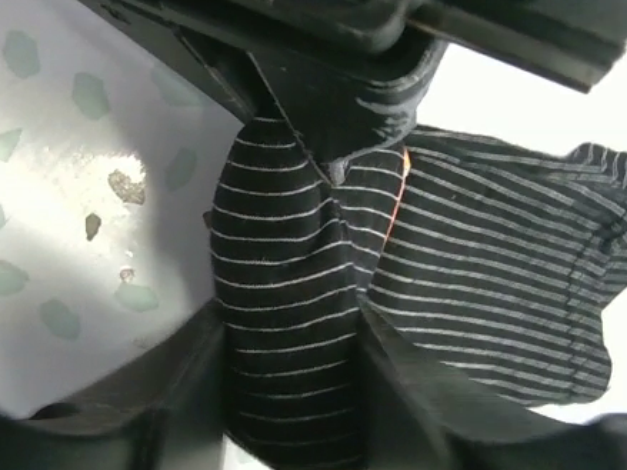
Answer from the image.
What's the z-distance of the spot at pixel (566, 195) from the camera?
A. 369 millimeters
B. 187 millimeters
B
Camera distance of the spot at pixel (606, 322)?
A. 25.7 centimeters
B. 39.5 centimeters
A
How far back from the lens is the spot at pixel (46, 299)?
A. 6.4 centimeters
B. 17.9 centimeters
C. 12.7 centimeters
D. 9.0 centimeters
C
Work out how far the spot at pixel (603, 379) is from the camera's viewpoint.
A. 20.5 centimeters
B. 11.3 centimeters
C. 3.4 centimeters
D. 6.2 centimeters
A
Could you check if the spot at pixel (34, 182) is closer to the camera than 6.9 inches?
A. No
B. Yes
B
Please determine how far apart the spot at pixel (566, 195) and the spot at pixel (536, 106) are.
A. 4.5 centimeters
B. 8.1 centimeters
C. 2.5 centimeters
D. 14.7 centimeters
A
